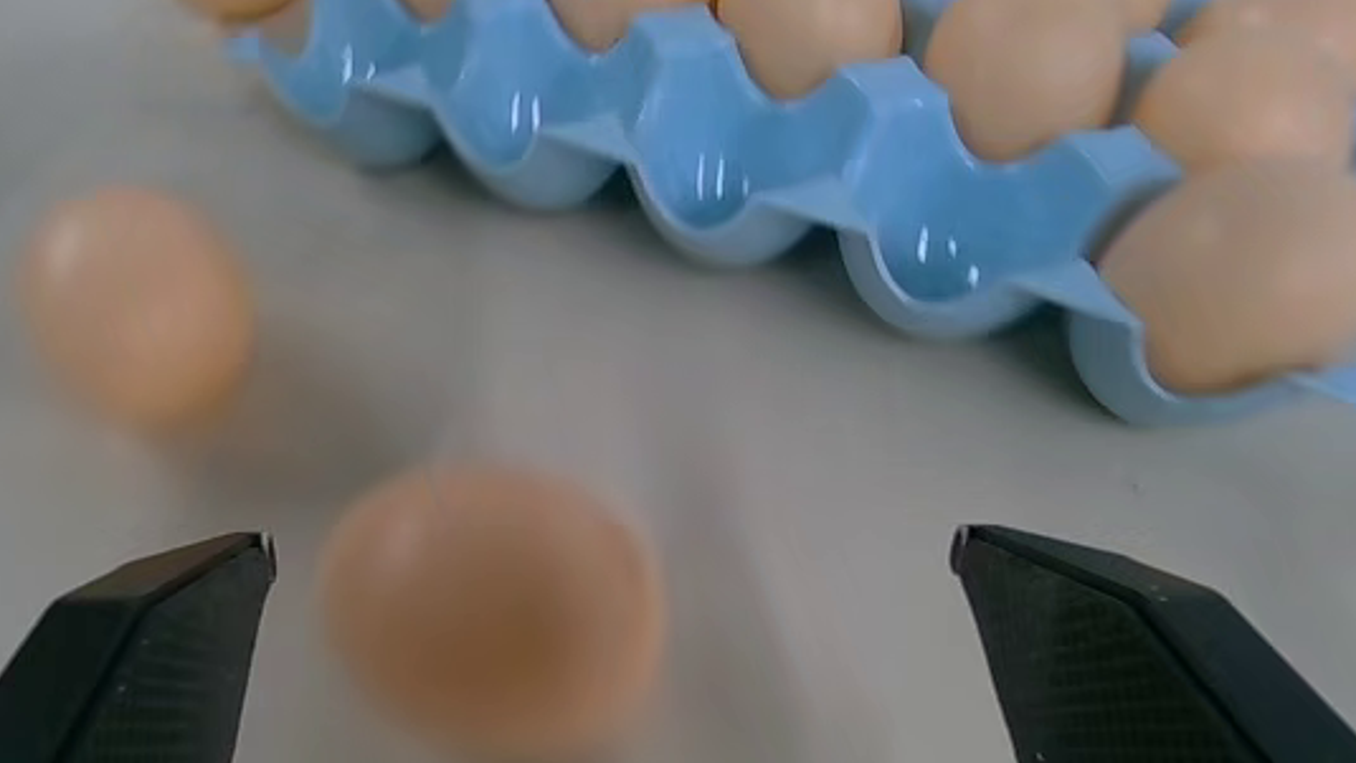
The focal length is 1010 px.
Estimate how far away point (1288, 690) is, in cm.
6.6
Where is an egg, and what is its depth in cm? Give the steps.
Location: (1255, 269)
Endpoints: (1224, 169), (1281, 371)
Apparent size = √((1281 − 1224)² + (371 − 169)²) = 210 px
True size ≈ 3.9 cm
Distance = focal length × true size / apparent size = 1010 × 3.9 / 210 = 18.8 cm
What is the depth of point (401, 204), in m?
0.246
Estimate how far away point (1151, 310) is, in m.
0.184
